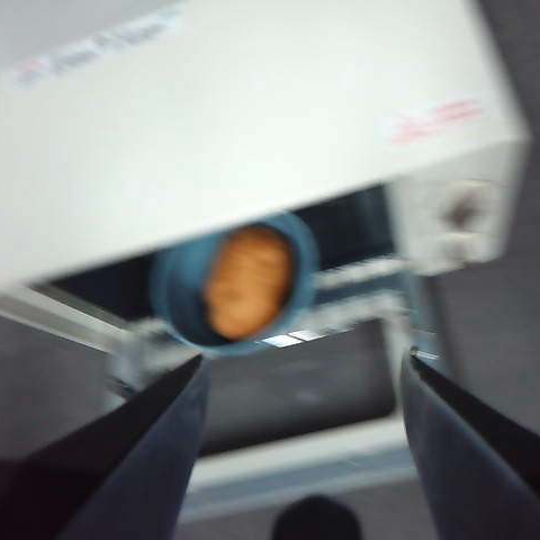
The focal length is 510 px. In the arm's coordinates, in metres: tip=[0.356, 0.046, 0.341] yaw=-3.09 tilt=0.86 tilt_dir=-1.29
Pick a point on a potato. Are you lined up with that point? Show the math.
Potato: at (246, 280)
Where the gripper would land if lowered vertically: (403, 468)
Error right in the picture ≈ -0.092 m
Error up in the picture ≈ 0.117 m
Picture right, in the arm's axes = (cos(yaw), sin(yaw)) = (cos(-3.09), sin(-3.09)) = (-0.999, -0.052)
Picture up, in the arm's axes = (-sin(yaw), cos(yaw)) = (0.052, -0.999)
Move = error right × picture right + error up × picture up = -0.092 × (-0.999, -0.052) + 0.117 × (0.052, -0.999) = (0.098, -0.112) m
Goal = tip + move = (0.356, 0.046) + (0.098, -0.112) = (0.454, -0.066) m
Length of the move = √(0.098² + (-0.112)²) = 0.149 m
Lined up (within 0.02 m)? 0.149 ≥ 0.02, so no
